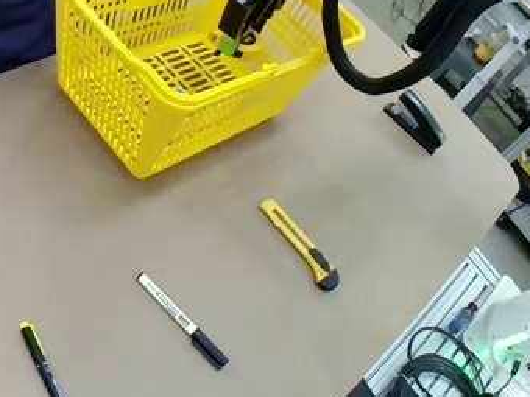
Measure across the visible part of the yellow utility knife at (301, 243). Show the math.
Actual size ≈ 14.4 cm
Endpoints: (269, 200), (335, 289)
Size in the image = sqrt((335 - 269)^2 + (289 - 200)^2) = 111 px
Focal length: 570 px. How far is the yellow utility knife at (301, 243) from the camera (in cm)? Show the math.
Distance = focal length * actual size / size in the image = 570 * 14.4 / 111 = 73.9 cm
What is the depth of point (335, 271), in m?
0.72
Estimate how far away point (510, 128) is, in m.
2.92
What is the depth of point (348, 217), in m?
0.80
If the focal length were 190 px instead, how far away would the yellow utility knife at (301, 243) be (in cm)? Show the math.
Distance = focal length * actual size / size in the image = 190 * 14.4 / 111 = 24.6 cm
